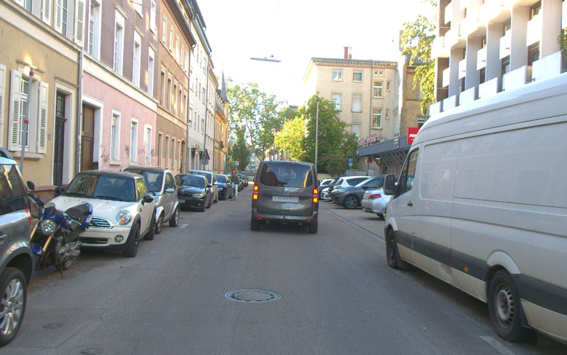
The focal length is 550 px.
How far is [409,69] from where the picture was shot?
64729mm

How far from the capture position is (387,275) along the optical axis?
876cm

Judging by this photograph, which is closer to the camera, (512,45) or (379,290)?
(379,290)

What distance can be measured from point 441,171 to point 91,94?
14.4 m

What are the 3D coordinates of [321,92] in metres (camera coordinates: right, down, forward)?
(4.63, -9.85, 67.35)

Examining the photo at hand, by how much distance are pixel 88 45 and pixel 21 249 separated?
14955 mm

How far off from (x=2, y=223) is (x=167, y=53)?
96.2 ft

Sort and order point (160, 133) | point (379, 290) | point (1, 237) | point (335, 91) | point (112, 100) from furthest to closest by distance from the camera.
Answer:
point (335, 91) > point (160, 133) > point (112, 100) > point (379, 290) > point (1, 237)

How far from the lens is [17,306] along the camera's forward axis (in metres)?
4.87

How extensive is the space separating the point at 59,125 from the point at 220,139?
5722 centimetres

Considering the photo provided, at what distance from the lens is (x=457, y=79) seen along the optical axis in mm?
48398

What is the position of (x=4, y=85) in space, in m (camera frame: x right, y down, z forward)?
(-6.36, -1.99, 12.46)

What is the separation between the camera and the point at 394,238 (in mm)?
9992

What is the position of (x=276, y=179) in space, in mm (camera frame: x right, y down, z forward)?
(-185, 51, 14455)

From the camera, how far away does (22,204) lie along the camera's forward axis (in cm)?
499

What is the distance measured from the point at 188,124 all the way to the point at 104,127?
2144 centimetres

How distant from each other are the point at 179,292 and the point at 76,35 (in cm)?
1248

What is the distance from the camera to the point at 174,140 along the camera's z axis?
120 ft

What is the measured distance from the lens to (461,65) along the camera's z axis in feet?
150

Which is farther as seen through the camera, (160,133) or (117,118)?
(160,133)

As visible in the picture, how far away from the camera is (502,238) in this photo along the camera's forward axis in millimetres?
5739

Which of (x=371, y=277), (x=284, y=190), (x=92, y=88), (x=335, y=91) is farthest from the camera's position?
(x=335, y=91)

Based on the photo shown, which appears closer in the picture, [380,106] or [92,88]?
[92,88]
